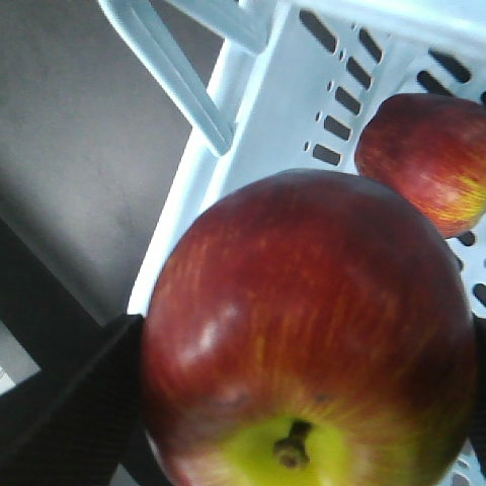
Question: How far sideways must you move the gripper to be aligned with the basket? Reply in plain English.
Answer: The left/right gap between the gripper fingers and the basket measures 2 millimeters left.

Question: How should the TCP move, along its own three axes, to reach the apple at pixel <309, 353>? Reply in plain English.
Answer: Using the gripper's own axes, the move from the fingertips to the apple at pixel <309, 353> is 1 millimeter left, 21 millimeters up and 29 millimeters back.

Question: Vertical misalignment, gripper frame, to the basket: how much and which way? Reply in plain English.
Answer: For the arm to point straight at the basket, its up/down shift in the gripper's own frame is 58 millimeters up.

